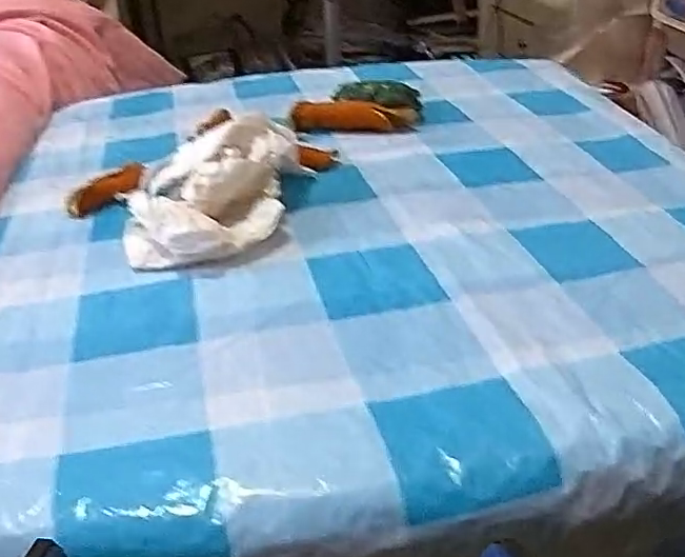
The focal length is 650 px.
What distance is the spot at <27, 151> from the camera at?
approx. 496 mm

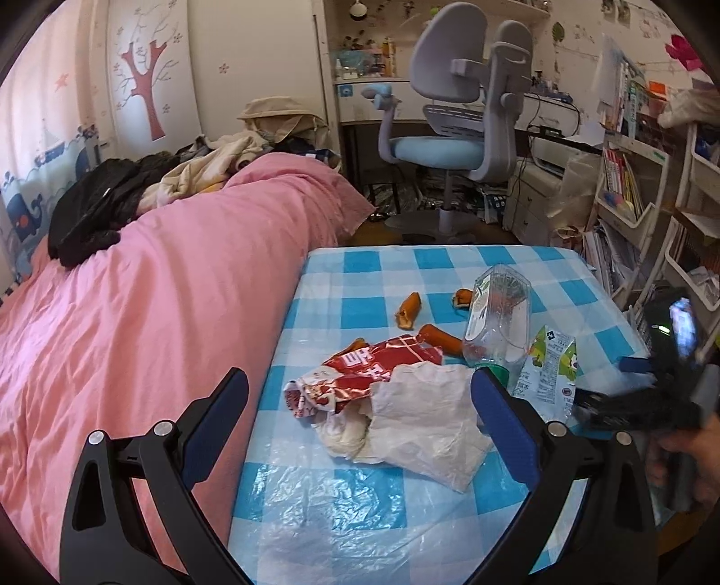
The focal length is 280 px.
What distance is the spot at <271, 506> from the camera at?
approx. 172 mm

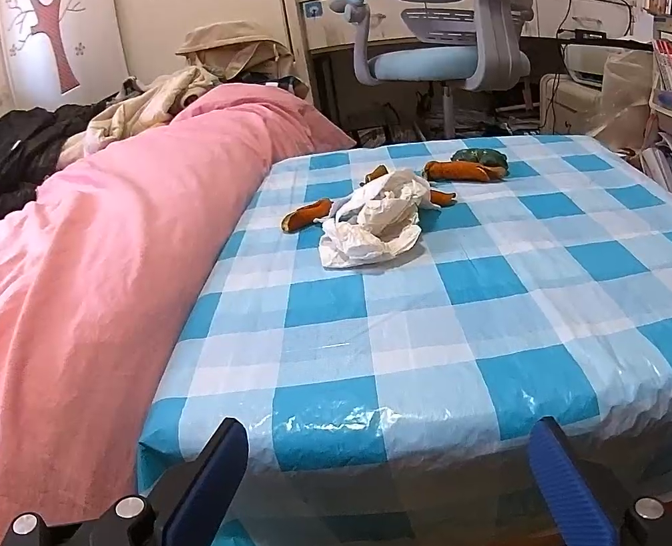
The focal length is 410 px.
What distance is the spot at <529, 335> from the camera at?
approx. 232 mm

